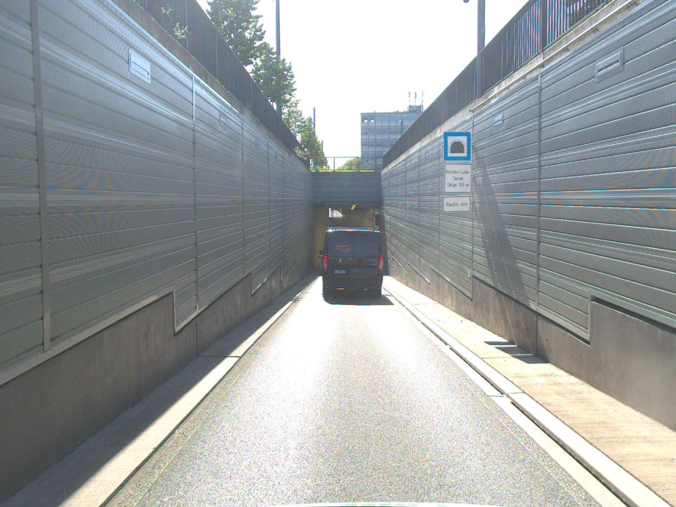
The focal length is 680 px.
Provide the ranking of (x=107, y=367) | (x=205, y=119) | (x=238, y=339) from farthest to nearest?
(x=238, y=339), (x=205, y=119), (x=107, y=367)

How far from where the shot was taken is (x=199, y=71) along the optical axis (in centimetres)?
1003

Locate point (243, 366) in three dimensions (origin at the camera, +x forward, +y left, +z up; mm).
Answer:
(9158, 1263, -1440)

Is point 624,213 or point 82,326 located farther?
point 624,213

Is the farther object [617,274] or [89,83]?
[617,274]

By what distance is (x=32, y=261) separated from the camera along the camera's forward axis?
4.45m

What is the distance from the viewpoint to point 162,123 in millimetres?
7743

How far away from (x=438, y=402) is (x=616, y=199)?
2723 millimetres

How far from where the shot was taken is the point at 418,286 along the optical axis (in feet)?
82.4

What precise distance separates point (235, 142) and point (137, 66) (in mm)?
6286

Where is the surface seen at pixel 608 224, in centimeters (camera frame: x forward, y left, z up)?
(721, -289, 29)

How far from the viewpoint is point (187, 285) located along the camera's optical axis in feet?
29.3

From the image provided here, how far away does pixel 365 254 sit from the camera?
866 inches

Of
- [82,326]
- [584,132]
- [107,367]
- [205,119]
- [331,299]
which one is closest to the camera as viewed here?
[82,326]

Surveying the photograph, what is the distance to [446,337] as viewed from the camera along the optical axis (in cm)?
1207

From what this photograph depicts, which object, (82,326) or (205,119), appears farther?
(205,119)

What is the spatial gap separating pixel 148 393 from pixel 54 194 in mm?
2898

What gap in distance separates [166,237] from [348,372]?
2.82 m

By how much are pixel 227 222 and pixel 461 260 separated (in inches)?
250

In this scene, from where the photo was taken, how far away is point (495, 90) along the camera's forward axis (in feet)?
41.3

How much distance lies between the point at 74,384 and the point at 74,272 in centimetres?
80

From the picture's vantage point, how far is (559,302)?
887 centimetres

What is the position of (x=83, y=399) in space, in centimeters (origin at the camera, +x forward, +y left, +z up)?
(532, 196, -107)
